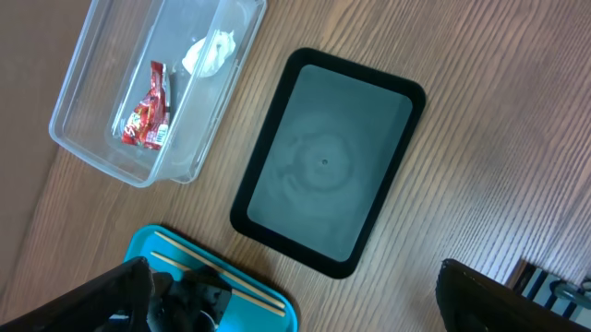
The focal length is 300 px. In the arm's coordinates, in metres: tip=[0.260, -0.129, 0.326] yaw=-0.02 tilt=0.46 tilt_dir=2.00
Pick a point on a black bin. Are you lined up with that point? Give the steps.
Black bin: pixel (323, 162)
Where the gripper would land: (343, 186)
Gap right in the image: about -0.029 m
Gap up in the image: about 0.032 m
Image right, in the arm's axes = (cos(yaw), sin(yaw)) = (cos(-0.02), sin(-0.02)) = (1.000, -0.020)
Image up, in the arm's axes = (-sin(yaw), cos(yaw)) = (0.020, 1.000)
Move = gap right * image right + gap up * image up = -0.029 * (1.000, -0.020) + 0.032 * (0.020, 1.000) = (-0.028, 0.033) m
Goal = tip + move = (0.260, -0.129) + (-0.028, 0.033) = (0.232, -0.096) m
Distance to move = sqrt((-0.028)^2 + 0.033^2) = 0.043 m
Lined up (within 0.02 m)? 0.043 >= 0.02, so no
